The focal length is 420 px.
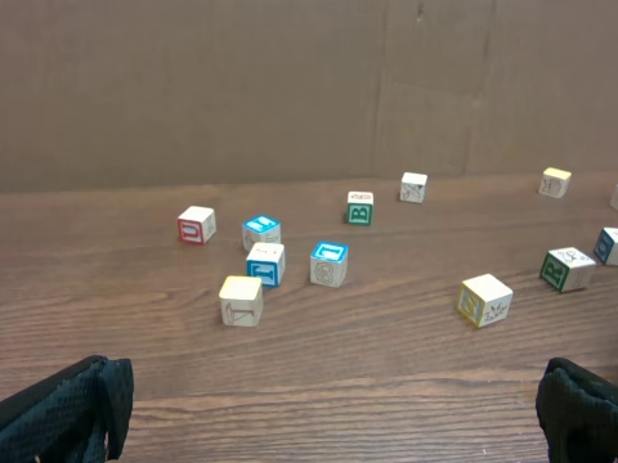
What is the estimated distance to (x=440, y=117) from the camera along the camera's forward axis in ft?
2.001

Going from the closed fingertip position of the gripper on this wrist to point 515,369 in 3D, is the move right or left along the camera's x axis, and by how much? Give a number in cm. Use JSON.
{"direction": "right", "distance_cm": 15.5}

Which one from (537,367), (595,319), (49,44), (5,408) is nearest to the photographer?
(5,408)

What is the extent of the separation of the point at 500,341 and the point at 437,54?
0.405 m

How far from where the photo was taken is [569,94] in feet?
1.999

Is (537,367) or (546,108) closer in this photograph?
(537,367)

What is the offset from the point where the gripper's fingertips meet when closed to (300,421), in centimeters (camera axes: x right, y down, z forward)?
(-0.7, 9.1, 17.9)

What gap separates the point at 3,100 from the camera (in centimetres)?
57.9

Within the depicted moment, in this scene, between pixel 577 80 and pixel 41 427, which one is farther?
pixel 577 80

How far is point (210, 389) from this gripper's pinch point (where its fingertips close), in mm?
227

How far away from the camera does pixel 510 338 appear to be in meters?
0.338

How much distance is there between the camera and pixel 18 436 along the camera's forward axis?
0.067 metres

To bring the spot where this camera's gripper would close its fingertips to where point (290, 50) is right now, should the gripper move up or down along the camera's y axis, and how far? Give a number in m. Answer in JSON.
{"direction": "up", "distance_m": 0.274}

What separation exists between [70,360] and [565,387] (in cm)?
34.0

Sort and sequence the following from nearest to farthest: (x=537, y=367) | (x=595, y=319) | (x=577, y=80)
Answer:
1. (x=537, y=367)
2. (x=595, y=319)
3. (x=577, y=80)

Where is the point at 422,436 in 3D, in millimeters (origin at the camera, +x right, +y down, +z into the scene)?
(73, 131, 263)

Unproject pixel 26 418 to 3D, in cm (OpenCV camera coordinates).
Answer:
(-4.6, 3.0, 6.8)

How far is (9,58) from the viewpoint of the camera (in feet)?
1.812

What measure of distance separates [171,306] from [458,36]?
0.498 m

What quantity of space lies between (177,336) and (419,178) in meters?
0.368

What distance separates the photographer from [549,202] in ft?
1.850

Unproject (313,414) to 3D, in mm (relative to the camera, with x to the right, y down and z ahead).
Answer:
(3, 122, 278)

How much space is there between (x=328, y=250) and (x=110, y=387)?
1.031 ft

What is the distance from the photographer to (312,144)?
2.033 feet

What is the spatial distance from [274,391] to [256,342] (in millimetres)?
52

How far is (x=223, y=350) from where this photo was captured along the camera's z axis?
1.077 feet

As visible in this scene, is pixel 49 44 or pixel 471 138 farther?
pixel 471 138
